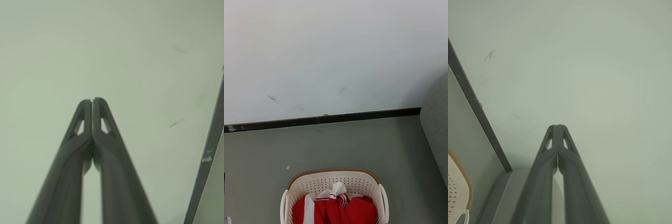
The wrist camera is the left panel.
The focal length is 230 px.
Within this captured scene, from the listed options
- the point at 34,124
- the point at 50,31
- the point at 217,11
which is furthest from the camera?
the point at 34,124

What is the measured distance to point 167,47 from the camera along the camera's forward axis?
1.889ft

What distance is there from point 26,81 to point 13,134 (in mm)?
179

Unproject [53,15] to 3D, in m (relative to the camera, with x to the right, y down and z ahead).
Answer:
(-0.122, -0.206, 0.463)

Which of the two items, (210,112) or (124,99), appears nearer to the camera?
(124,99)

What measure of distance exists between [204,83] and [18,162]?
603mm

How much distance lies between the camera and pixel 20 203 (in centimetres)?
81.9

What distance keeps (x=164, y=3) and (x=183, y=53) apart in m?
0.143

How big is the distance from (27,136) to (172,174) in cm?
56.8

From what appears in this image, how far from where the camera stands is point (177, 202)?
1.058 metres

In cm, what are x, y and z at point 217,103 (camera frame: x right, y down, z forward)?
(31.6, -2.7, 73.1)

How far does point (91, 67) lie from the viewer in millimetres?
562

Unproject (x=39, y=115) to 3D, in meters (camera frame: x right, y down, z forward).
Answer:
(-0.200, 0.011, 0.615)

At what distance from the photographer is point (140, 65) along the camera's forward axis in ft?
1.940

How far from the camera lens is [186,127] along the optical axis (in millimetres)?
770

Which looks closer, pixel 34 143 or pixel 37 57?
pixel 37 57

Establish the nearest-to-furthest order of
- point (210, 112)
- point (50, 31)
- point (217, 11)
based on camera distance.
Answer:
point (50, 31) < point (217, 11) < point (210, 112)

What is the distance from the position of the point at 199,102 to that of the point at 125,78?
0.828 feet

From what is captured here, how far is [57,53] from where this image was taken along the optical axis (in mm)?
518

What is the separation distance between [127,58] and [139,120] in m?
0.217

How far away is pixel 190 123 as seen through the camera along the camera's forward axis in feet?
2.509

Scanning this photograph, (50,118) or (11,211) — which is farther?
(11,211)

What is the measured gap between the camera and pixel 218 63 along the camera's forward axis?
64.0 cm
